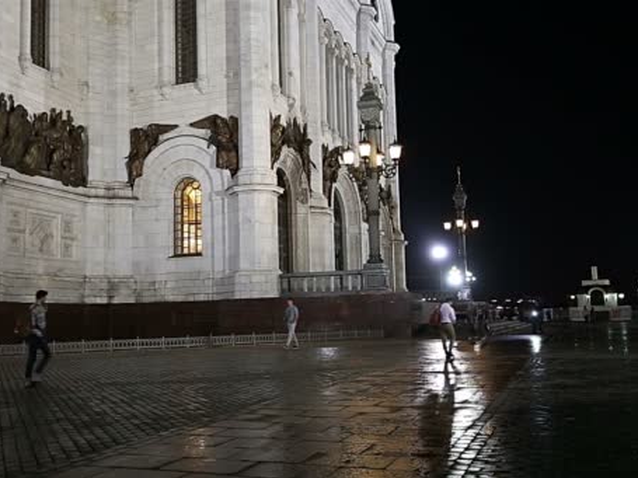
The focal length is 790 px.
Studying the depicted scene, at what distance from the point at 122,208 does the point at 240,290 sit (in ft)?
20.4

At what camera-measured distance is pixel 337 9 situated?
149 ft

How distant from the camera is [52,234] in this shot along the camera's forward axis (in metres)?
29.0

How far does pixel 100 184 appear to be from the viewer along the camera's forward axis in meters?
31.2

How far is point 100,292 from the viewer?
30.6 meters

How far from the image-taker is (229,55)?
31468 mm

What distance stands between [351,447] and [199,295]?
78.9ft

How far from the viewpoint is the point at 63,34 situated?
30.5m

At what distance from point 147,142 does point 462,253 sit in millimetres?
18113

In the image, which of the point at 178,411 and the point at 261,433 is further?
the point at 178,411

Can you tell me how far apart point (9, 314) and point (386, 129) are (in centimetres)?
3443

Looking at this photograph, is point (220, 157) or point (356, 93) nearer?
point (220, 157)

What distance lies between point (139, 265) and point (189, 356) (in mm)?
11002

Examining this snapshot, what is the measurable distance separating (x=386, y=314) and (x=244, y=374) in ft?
46.7

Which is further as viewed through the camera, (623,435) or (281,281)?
(281,281)

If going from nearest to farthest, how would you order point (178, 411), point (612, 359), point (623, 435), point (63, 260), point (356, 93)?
point (623, 435) → point (178, 411) → point (612, 359) → point (63, 260) → point (356, 93)

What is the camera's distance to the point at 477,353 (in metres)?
20.2

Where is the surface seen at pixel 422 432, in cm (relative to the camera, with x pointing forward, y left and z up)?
(804, -105, -197)

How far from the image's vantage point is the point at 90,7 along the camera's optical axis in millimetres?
31740

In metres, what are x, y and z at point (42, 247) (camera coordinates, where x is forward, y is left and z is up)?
(28.38, 10.13, -0.31)

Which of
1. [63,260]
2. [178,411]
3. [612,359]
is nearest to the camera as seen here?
[178,411]

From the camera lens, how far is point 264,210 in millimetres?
29999

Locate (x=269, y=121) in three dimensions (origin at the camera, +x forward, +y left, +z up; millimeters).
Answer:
(31369, 1967, 4714)
